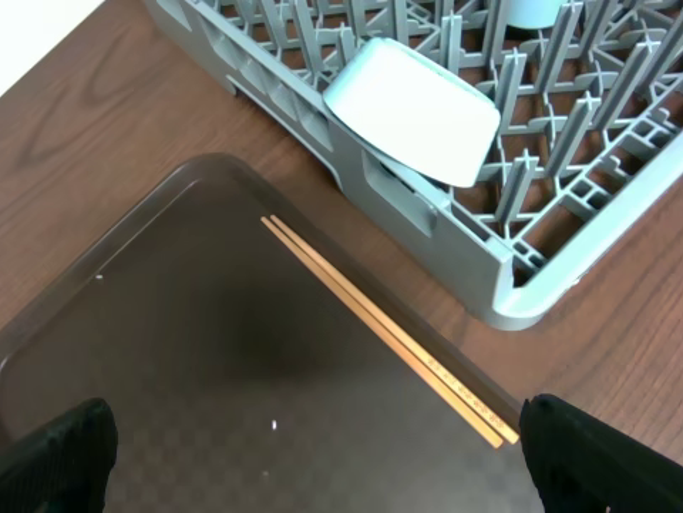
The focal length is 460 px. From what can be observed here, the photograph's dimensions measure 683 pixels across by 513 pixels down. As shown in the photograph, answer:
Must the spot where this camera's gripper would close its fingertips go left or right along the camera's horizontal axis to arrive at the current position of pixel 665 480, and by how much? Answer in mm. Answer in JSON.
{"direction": "right", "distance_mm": 48}

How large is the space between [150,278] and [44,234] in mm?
130

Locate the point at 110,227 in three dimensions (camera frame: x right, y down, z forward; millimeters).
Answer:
(-210, -27, 408)

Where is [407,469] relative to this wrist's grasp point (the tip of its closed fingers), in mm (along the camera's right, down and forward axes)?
(48, 103, 203)

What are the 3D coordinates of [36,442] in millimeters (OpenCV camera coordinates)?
(-48, 29, 69)

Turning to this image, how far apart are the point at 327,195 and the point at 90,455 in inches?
12.35

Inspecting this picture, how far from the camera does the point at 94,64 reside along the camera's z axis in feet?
1.60

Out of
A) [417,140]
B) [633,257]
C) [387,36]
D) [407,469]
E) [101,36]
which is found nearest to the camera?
[417,140]

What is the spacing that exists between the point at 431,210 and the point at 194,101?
0.29 metres

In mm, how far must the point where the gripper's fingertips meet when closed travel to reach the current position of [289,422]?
242

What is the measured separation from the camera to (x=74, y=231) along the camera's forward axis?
1.355ft

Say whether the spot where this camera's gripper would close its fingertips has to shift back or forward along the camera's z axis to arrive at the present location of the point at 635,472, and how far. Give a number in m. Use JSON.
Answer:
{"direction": "back", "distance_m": 0.030}

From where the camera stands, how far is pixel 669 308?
1.021ft

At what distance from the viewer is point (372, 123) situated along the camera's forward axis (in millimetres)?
266

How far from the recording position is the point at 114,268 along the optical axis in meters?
0.39

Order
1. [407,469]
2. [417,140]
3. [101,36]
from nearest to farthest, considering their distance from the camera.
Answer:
[417,140]
[407,469]
[101,36]

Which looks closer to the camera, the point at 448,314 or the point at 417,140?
the point at 417,140

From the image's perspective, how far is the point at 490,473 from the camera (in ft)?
0.95

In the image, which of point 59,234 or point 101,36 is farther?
point 101,36

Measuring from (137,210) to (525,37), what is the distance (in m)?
0.36

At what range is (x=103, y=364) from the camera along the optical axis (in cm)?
35.9

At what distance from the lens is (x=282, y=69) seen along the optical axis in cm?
30.9

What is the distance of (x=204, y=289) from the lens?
14.47 inches

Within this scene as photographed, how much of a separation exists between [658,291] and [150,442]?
14.57 inches

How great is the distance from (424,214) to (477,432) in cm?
14.3

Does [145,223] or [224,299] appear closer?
[224,299]

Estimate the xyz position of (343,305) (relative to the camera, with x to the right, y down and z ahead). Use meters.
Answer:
(0.001, 0.036, 0.344)
